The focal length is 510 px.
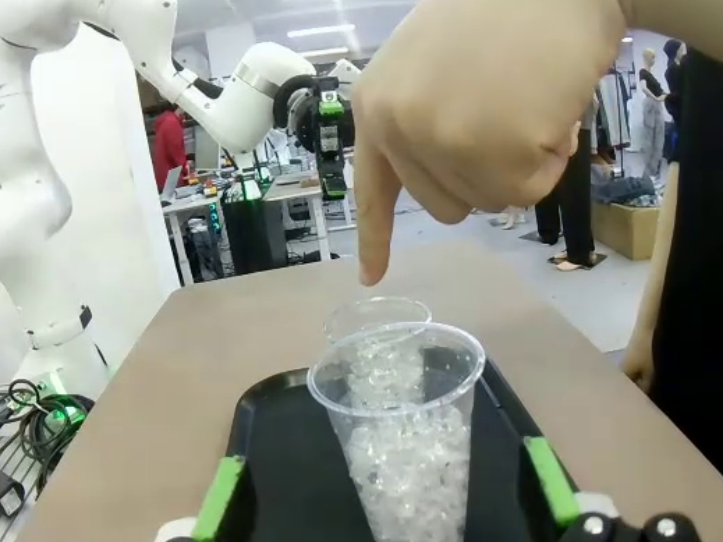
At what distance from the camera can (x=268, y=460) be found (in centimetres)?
39.9

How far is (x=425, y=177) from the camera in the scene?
0.191 metres

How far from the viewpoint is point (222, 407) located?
0.496 meters

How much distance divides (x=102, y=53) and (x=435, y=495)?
178.9 cm

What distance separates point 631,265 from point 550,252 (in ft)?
2.058

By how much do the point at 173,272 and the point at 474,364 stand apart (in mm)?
1925

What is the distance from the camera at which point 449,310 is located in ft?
2.105

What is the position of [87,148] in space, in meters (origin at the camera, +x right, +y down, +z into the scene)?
(-0.965, -0.448, 1.589)

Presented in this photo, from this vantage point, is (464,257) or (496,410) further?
(464,257)

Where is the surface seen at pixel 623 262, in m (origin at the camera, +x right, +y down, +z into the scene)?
(1.783, -0.075, 3.154)

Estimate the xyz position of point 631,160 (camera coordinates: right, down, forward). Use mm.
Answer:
(3043, -1264, 5097)

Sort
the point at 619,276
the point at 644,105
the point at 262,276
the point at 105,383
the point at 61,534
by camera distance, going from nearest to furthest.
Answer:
the point at 61,534 → the point at 105,383 → the point at 262,276 → the point at 619,276 → the point at 644,105

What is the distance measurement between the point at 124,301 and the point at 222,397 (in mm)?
1486

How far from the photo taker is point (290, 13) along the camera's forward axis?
4.987 meters

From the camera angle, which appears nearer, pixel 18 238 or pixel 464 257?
pixel 18 238

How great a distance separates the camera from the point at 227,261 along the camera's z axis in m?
3.460

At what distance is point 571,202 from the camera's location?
124.22 inches

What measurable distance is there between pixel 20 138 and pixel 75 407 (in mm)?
429

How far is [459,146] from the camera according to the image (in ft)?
0.536

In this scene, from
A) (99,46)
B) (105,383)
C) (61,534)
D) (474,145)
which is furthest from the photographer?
(99,46)

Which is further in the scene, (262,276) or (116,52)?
(116,52)

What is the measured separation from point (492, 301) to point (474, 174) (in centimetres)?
49.7

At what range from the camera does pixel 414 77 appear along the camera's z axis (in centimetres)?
16.7
